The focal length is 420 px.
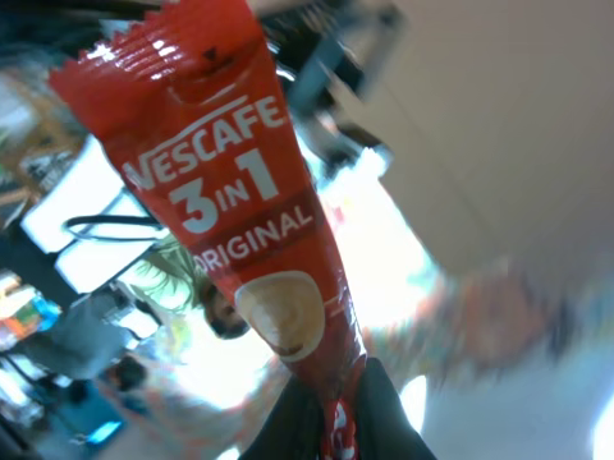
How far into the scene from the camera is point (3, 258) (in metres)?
0.519

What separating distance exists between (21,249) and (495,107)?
753 millimetres

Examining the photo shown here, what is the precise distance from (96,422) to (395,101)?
2.871 metres

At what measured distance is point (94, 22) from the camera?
392 millimetres

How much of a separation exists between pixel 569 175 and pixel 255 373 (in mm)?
2202

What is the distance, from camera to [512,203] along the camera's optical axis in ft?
2.601

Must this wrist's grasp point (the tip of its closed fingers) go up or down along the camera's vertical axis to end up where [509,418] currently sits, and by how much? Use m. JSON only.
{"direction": "down", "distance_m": 1.033}

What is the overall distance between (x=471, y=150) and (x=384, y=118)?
179 millimetres

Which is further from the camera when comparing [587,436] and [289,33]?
[587,436]

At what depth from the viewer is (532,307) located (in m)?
2.209

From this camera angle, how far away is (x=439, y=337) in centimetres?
237.7

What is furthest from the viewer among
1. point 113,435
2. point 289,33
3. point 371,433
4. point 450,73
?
point 113,435

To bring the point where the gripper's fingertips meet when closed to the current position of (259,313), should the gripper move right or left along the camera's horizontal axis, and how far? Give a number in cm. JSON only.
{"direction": "left", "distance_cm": 1.7}

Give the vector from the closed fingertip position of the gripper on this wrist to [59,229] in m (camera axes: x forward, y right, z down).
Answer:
(0.399, -0.286, -0.035)

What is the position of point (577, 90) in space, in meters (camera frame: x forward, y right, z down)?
(0.676, 0.470, -0.244)

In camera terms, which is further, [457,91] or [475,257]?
[475,257]

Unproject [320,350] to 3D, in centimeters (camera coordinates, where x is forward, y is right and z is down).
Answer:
(7.9, 0.3, 2.3)

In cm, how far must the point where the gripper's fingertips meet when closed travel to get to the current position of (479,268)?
86.7

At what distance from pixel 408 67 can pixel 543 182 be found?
33.8 cm

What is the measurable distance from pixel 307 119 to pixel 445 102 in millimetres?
534

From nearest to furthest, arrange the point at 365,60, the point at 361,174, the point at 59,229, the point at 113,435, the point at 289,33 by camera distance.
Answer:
the point at 289,33
the point at 361,174
the point at 365,60
the point at 59,229
the point at 113,435

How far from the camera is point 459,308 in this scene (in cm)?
229.6

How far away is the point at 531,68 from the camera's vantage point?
686 mm

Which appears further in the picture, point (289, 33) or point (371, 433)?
point (289, 33)

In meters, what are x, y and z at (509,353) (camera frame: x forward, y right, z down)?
(2.328, 1.192, 0.726)

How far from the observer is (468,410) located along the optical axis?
2329 mm

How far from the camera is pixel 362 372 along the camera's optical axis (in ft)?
0.266
